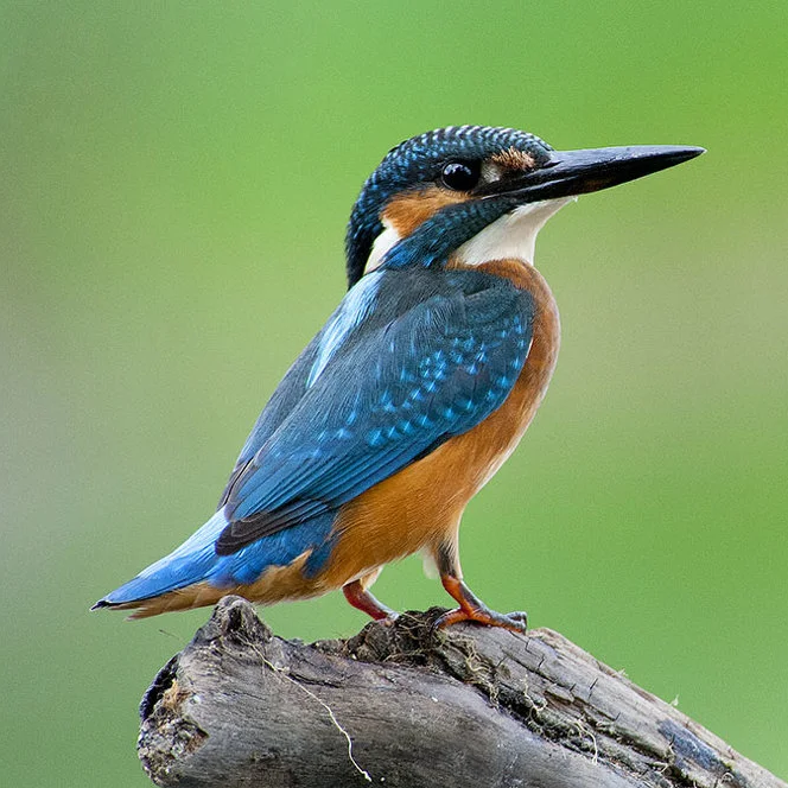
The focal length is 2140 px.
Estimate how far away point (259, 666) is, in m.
0.41
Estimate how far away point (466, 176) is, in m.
0.53
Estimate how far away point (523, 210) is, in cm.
52.7
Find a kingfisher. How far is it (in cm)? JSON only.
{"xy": [401, 382], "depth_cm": 50.2}
